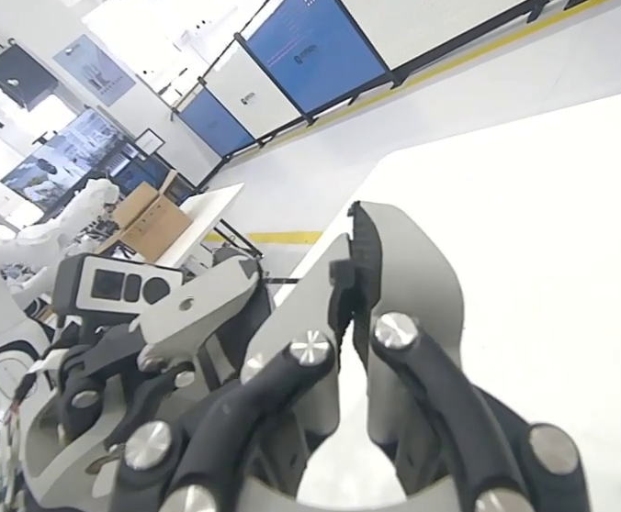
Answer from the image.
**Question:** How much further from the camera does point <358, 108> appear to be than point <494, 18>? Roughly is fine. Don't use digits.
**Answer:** Ninety-six centimetres.

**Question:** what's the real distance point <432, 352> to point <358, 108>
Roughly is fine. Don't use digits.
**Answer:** Three hundred thirty-eight centimetres.

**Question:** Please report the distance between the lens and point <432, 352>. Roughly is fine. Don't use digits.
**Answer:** Eight centimetres.

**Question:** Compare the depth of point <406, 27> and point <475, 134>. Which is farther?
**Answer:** Point <406, 27>.

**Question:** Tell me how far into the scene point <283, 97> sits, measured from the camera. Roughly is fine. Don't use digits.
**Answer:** Four hundred three centimetres.

